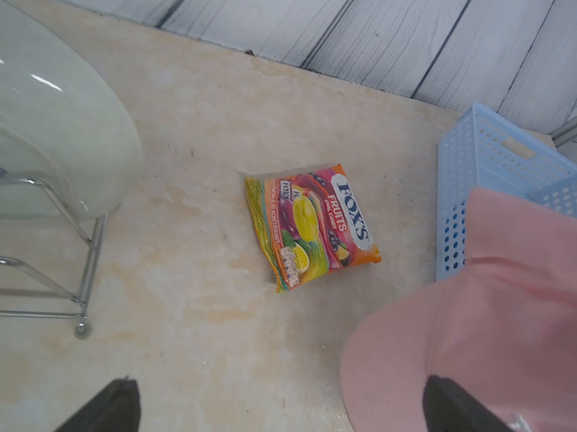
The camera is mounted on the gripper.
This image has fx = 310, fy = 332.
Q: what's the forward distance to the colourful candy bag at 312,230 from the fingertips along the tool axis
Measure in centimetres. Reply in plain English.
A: Along the gripper's pointing direction, the colourful candy bag at 312,230 lies ahead of the fingertips by 23.9 cm.
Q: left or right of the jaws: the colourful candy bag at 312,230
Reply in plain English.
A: The colourful candy bag at 312,230 lies to the gripper's right.
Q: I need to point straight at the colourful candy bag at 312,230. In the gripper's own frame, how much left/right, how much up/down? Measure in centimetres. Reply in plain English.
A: To line the gripper up with the colourful candy bag at 312,230 in its own frame, it should move 4.6 cm right and 8.5 cm down.
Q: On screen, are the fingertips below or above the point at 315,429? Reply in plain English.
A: The fingertips appear above the point at 315,429 in the photo.
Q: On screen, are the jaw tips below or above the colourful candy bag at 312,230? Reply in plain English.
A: In the photo, the jaw tips are below the colourful candy bag at 312,230.
